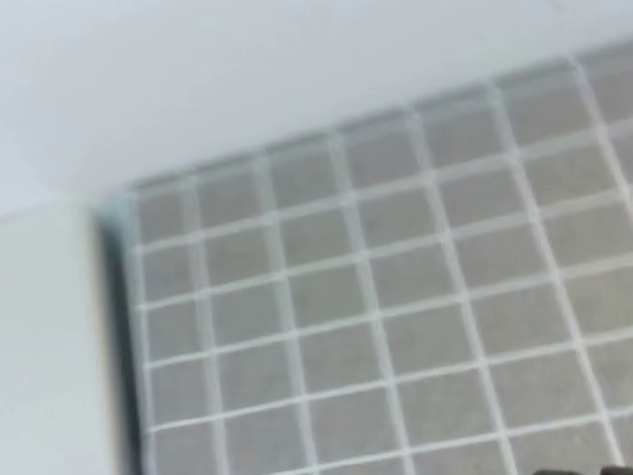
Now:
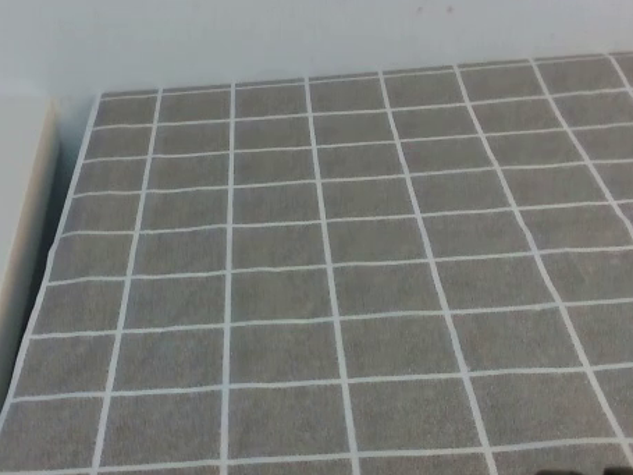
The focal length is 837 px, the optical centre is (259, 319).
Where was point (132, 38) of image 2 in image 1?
[151, 132]
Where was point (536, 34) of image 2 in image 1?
[579, 32]
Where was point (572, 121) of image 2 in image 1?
[625, 163]
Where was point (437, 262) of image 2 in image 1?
[498, 416]
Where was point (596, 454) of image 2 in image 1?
out of view
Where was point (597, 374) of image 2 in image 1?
out of view
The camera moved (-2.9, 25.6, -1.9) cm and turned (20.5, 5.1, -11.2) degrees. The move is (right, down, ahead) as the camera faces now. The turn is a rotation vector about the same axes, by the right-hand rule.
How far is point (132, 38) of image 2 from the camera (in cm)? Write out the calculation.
In image 1: (151, 132)
Lens distortion: small
With the camera's turn undone = (151, 132) rotated by (-20.5, -5.1, 11.2) degrees = (86, 408)
Shift in y = 408 - 38 = 370 px
Pixels from centre = 408 - 319 = 89 px
Depth = (focal length * move down - pixels from centre * move ahead) / shift = (837 * 25.6 - 89 * (-1.9)) / 370 = (21427.2 - (-169.1)) / 370 = 21596.3 / 370 = 58.4 cm
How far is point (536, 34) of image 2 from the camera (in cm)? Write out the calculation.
In image 1: (579, 32)
Lens distortion: small
With the camera's turn undone = (579, 32) rotated by (-20.5, -5.1, 11.2) degrees = (502, 399)
Shift in y = 399 - 34 = 365 px
Pixels from centre = 399 - 319 = 80 px
Depth = (focal length * move down - pixels from centre * move ahead) / shift = (837 * 25.6 - 80 * (-1.9)) / 365 = (21427.2 - (-152)) / 365 = 21579.2 / 365 = 59.1 cm
